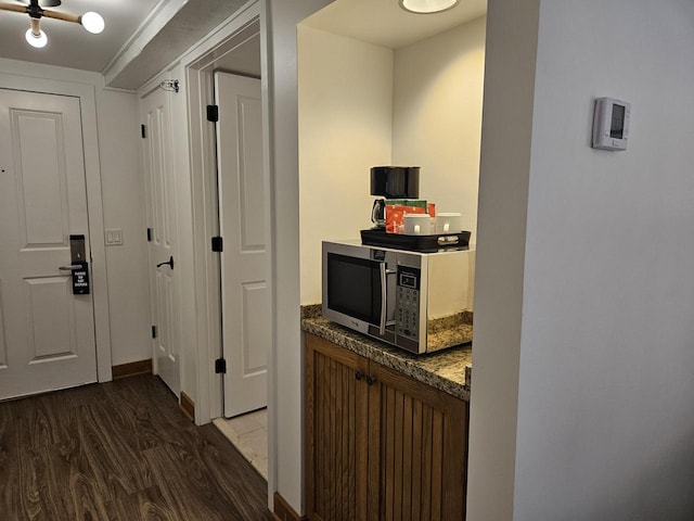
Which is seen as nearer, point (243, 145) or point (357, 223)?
point (357, 223)

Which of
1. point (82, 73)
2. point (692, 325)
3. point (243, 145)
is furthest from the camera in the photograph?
point (82, 73)

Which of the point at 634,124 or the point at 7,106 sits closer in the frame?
the point at 634,124

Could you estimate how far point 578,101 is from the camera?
3.26ft

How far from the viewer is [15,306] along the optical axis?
3.06 meters

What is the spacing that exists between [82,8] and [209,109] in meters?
0.70

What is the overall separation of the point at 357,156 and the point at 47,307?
2609 mm

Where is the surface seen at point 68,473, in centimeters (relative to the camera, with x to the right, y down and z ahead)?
(-138, 106, 228)

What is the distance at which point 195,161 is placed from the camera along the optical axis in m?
2.54

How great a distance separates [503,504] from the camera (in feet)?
3.34

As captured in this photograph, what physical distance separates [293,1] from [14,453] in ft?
8.70

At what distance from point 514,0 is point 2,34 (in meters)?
2.72

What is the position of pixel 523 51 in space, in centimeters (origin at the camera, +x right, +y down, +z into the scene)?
(35, -41, 91)

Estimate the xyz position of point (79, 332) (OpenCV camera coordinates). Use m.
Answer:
(-1.92, 0.52, 3.30)

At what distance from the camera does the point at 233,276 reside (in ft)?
8.78

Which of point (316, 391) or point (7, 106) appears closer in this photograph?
point (316, 391)

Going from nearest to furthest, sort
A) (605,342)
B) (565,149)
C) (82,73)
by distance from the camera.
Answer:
(565,149) → (605,342) → (82,73)

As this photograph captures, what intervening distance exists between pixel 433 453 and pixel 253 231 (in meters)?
1.82

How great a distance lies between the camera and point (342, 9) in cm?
145

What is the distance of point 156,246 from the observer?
3285 millimetres

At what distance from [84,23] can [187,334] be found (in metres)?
1.72

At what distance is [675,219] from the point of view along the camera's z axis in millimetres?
1354

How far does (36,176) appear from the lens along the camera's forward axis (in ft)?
10.0
